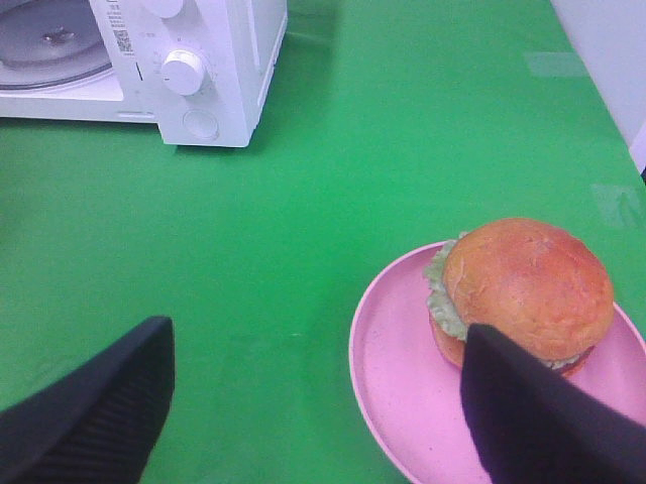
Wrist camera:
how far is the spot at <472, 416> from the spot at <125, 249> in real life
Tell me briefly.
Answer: Just about 15.6 inches.
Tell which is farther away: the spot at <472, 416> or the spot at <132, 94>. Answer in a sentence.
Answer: The spot at <132, 94> is more distant.
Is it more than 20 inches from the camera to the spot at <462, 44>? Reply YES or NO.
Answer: YES
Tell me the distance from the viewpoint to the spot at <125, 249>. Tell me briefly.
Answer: About 17.7 inches.
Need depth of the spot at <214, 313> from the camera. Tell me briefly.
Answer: 16.0 inches.
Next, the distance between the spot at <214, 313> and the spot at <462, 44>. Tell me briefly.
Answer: About 19.3 inches apart.
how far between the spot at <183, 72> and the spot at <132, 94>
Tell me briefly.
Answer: About 3.0 inches.
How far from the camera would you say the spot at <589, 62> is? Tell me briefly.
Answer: Roughly 25.0 inches from the viewpoint.
